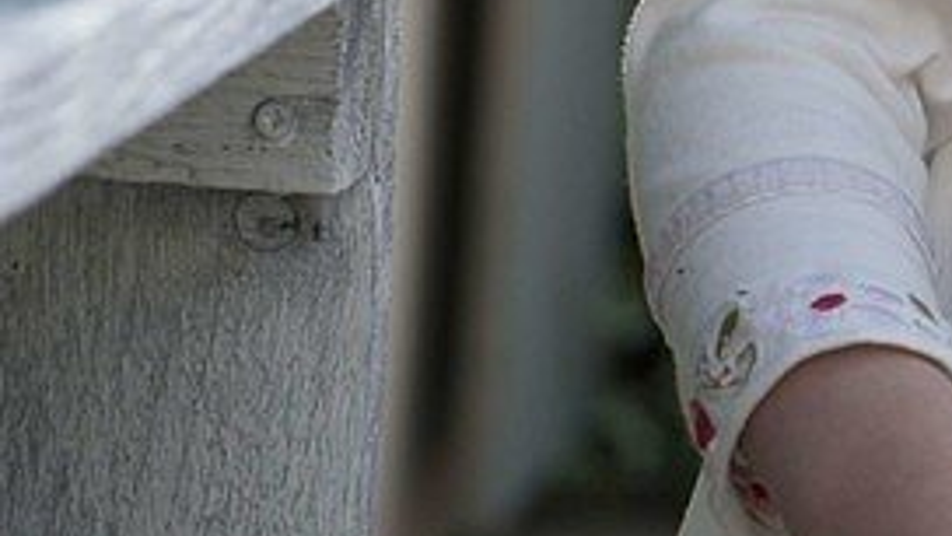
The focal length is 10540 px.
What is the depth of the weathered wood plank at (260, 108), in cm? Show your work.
Edges: (85, 175), (375, 0)
Actual size ≈ 6.3 cm
Size in pixels = √((375 − 85)² + (175 − 0)²) = 339 px
Depth = focal length × actual size / size in pixels = 10540 × 6.3 / 339 = 195.9 cm
